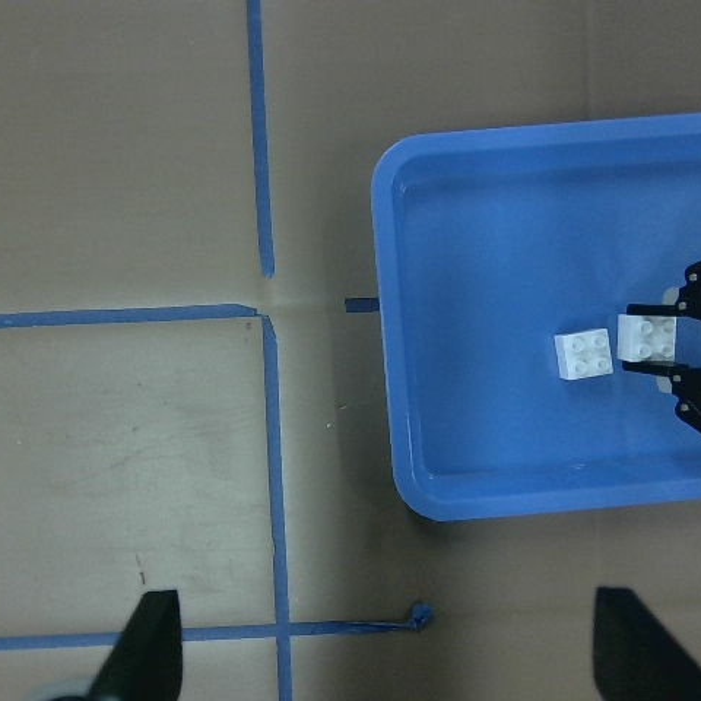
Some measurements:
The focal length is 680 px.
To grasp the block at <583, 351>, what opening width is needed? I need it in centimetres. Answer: Close to 3.6 cm.
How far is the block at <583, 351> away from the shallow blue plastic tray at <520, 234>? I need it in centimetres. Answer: ~9.5 cm
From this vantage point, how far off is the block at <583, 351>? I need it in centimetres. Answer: The depth is 47.9 cm.
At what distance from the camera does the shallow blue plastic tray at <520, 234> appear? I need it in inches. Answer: The shallow blue plastic tray at <520, 234> sits about 19.4 in away.
